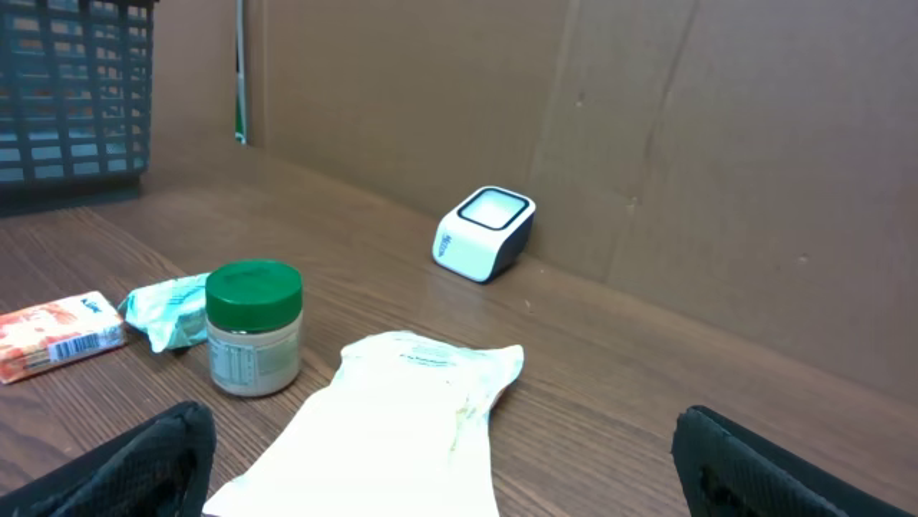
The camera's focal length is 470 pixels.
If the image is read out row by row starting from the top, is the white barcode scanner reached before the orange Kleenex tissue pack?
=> Yes
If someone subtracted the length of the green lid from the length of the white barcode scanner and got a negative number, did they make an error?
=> Yes
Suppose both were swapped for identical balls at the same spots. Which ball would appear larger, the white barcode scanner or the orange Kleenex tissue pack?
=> The orange Kleenex tissue pack
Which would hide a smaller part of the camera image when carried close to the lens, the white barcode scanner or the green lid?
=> The green lid
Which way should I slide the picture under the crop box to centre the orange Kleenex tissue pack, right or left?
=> Right
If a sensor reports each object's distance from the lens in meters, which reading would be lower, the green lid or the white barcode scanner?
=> The green lid
